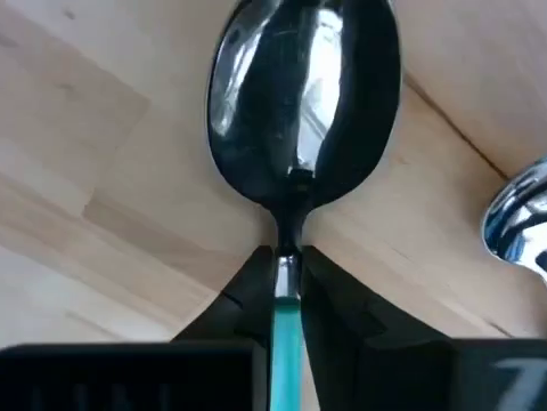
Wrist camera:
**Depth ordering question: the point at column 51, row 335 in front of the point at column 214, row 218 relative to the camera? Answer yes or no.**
No.

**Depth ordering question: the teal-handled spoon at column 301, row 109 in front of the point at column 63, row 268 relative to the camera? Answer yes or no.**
Yes.

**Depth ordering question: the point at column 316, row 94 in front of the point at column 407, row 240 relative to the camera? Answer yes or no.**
Yes.

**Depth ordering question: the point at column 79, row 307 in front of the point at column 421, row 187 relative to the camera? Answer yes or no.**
No.

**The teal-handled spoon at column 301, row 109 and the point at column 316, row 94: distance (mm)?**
4 mm.

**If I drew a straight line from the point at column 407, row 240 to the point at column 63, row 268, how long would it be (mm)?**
107 mm.

